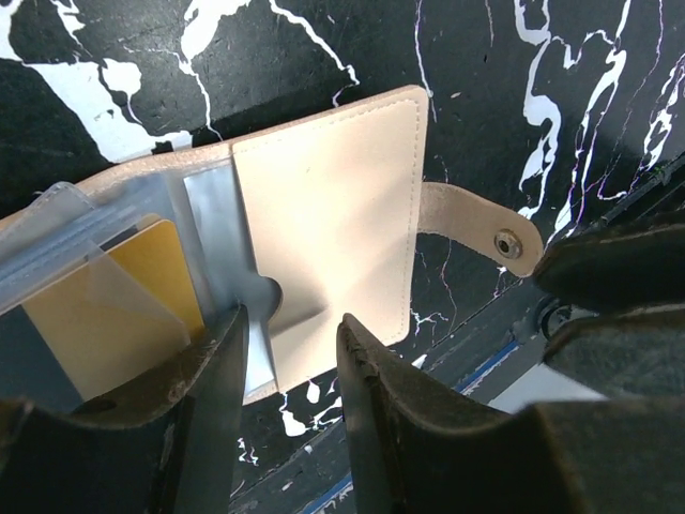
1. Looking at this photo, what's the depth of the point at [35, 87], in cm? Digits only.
8.4
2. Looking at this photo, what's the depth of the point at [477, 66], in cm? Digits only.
15.8
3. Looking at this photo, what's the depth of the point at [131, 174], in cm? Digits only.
10.3
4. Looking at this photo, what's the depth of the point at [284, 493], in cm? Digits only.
24.4
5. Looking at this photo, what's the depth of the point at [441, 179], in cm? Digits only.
17.8
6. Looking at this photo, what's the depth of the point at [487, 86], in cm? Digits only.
16.7
